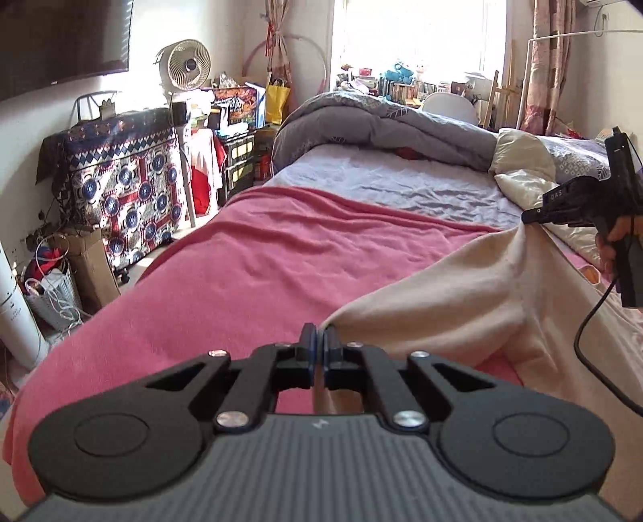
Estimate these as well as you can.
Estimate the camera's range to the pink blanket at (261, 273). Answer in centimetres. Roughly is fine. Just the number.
32

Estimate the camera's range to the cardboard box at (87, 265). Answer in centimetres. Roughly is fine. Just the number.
83

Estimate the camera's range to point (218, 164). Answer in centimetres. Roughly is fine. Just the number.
160

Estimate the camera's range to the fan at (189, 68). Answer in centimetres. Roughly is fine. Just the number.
100

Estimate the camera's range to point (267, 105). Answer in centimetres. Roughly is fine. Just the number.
196

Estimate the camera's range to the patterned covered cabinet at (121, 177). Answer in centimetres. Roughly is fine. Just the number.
98

